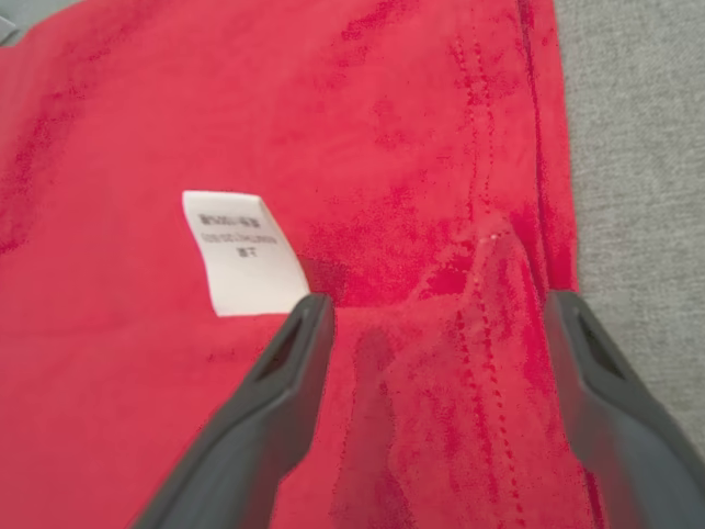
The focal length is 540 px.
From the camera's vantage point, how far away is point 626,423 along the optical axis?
0.072 m

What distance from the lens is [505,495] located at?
0.344ft

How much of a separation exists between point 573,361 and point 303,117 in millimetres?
116

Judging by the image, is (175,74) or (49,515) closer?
(49,515)

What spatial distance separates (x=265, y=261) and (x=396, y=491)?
0.196ft

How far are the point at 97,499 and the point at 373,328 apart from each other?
0.285 ft

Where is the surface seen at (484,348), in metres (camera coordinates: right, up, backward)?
(0.028, -0.018, -0.113)

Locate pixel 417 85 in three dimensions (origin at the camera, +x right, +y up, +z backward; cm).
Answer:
(1.9, 5.2, -15.5)

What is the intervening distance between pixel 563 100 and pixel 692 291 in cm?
5.9

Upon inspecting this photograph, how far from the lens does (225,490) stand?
0.229 ft

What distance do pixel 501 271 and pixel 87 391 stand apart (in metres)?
0.119

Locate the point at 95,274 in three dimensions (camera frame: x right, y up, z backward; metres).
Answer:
(-0.082, -0.003, -0.184)

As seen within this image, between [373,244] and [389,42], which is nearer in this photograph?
[373,244]

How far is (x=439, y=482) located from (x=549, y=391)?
0.098ft

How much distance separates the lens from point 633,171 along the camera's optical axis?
12.3cm

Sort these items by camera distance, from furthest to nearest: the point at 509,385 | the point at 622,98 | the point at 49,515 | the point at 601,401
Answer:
the point at 49,515
the point at 622,98
the point at 509,385
the point at 601,401

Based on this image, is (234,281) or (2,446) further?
(2,446)

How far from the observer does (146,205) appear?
0.184m

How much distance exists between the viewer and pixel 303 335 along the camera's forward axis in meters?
0.096

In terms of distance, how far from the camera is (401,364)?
0.122 metres

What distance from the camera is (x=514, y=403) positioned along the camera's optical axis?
10.9 centimetres

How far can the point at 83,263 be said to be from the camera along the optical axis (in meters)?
0.189

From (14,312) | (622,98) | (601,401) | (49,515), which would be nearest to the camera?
(601,401)
